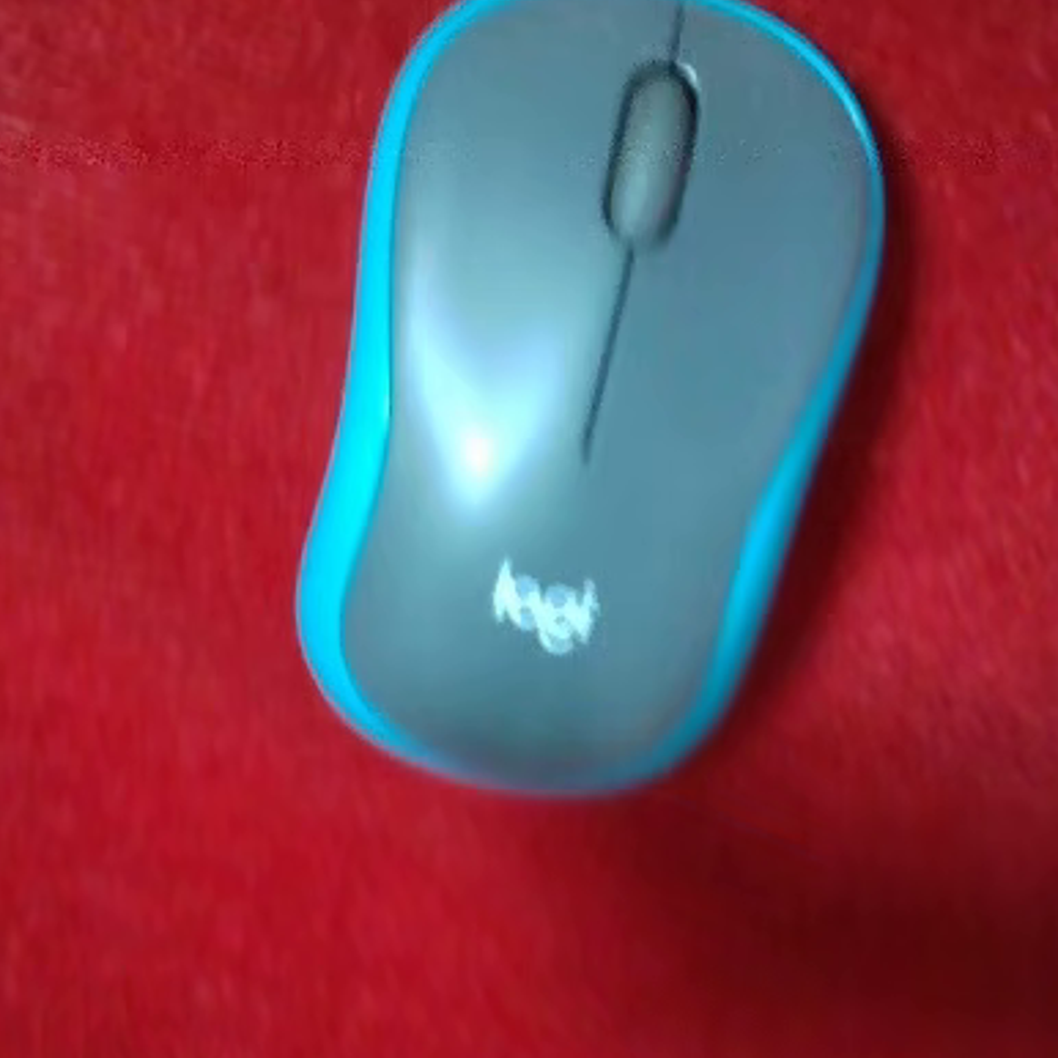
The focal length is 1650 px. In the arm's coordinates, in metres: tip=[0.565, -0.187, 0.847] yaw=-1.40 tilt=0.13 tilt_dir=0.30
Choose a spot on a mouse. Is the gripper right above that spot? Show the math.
Mouse: pixel (626, 206)
Where the gripper would land: (519, 688)
Gap right in the image ≈ 0.011 m
Gap up in the image ≈ 0.053 m
Image right, in the arm's axes = (cos(yaw), sin(yaw)) = (cos(-1.40), sin(-1.40)) = (0.170, -0.985)
Image up, in the arm's axes = (-sin(yaw), cos(yaw)) = (0.985, 0.170)
Move = gap right · image right + gap up · image up = 0.011 · (0.170, -0.985) + 0.053 · (0.985, 0.170) = (0.054, -0.002) m
Target = tip + move = (0.565, -0.187) + (0.054, -0.002) = (0.619, -0.189) m
Distance to move = √(0.054² + (-0.002)²) = 0.054 m
Lined up (within 0.02 m)? 0.054 ≥ 0.02, so no
